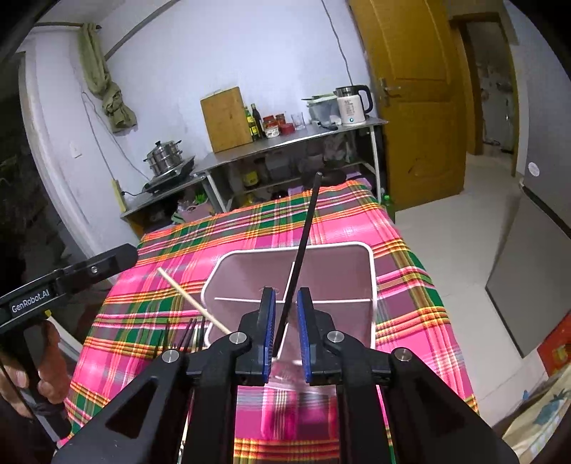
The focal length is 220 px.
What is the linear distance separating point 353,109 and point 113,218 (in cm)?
165.4

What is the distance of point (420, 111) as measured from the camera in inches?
42.28

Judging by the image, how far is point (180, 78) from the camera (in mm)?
1172

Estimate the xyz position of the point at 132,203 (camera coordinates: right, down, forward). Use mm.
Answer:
(-1110, -262, 1324)

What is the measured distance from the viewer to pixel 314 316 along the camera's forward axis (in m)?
0.094

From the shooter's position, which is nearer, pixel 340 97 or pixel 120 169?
pixel 340 97

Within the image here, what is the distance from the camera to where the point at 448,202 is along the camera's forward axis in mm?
1428

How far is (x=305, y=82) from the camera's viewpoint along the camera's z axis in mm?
1270

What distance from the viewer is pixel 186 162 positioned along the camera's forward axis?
51.60 inches

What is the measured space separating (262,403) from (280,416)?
0.095 ft

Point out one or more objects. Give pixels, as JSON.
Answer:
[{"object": "pale wooden chopstick", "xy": [193, 302]}, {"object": "clear plastic divided holder", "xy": [332, 278]}, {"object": "black chopstick", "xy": [298, 264]}]

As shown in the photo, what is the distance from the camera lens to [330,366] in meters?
0.067

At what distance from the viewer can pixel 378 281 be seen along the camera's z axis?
0.968ft

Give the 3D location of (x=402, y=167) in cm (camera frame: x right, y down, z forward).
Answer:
(82.3, -50.2, 130.9)

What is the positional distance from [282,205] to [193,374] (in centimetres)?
53.5

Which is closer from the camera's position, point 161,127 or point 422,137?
point 422,137

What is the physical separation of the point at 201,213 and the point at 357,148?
118.8 centimetres
